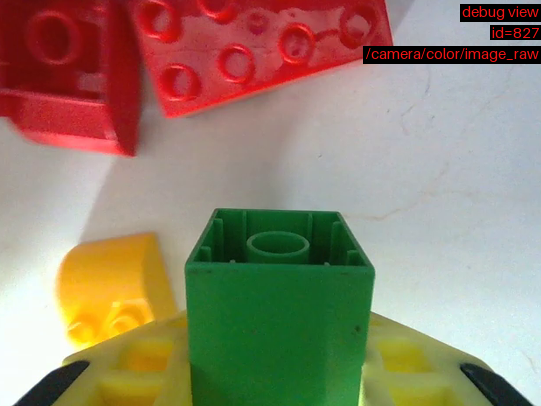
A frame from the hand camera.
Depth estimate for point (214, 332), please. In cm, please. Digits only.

6.2

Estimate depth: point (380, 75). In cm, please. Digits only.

10.6

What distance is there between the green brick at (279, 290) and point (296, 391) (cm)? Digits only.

2.2

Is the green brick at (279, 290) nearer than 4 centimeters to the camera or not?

No.

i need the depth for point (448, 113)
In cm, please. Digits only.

10.8

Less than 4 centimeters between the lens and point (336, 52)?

No.

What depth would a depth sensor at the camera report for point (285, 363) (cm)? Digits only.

6.4

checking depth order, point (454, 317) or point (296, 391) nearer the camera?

point (296, 391)

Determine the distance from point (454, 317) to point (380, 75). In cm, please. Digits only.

9.0

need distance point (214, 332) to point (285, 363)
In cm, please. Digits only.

1.5

